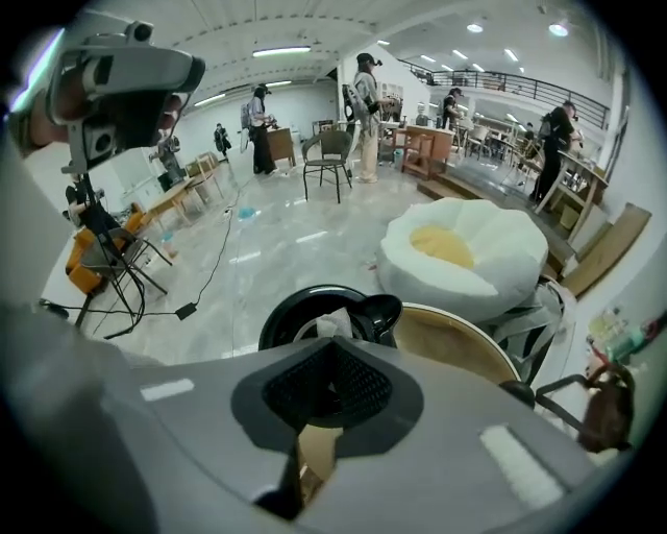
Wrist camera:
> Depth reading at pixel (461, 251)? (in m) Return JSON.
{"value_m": 0.7}
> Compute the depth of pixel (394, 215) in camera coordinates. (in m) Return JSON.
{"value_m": 1.4}
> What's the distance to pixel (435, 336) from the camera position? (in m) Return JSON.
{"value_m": 0.3}
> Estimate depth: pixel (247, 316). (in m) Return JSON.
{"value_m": 0.8}
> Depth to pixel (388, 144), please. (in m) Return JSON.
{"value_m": 2.6}
